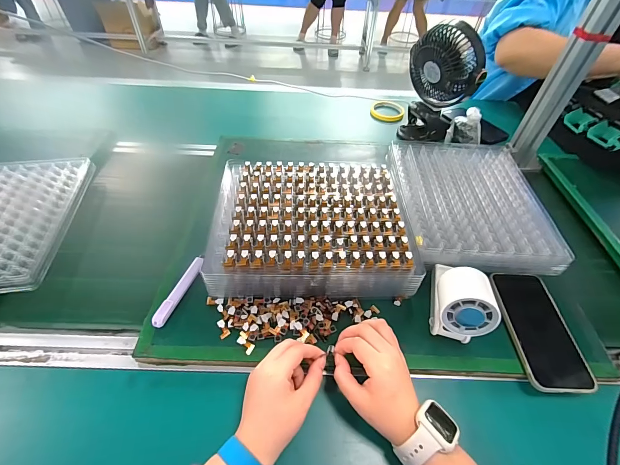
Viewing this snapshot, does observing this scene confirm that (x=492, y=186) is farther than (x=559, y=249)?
Yes

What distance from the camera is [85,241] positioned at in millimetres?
529

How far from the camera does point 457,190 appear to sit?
56.3 centimetres

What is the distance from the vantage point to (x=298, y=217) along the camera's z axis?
0.455 metres

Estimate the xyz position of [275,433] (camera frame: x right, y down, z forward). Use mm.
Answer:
(-33, 192, 302)

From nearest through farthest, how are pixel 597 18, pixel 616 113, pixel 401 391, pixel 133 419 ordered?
pixel 401 391 < pixel 597 18 < pixel 616 113 < pixel 133 419

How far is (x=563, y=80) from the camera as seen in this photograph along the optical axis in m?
0.568

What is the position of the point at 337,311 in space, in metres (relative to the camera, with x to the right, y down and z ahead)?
(0.037, 0.106, 0.423)

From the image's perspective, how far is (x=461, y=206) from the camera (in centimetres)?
53.8

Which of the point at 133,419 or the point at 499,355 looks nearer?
the point at 499,355

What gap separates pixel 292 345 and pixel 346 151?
49.8 centimetres

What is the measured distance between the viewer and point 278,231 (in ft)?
1.431

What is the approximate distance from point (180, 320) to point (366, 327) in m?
0.244

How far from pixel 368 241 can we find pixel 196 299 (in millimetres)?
249

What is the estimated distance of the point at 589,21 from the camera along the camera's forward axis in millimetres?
511

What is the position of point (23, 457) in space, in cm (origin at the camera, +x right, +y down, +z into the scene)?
(-77.6, 61.1, 85.5)

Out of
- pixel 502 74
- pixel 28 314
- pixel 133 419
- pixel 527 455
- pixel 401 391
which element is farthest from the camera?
pixel 133 419

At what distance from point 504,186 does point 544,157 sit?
0.222 metres

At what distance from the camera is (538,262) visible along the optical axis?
47.7 centimetres

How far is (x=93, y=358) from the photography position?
1.328ft

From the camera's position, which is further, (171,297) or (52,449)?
(52,449)

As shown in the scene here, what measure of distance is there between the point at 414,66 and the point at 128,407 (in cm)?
132.3

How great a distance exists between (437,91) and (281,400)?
67.9cm
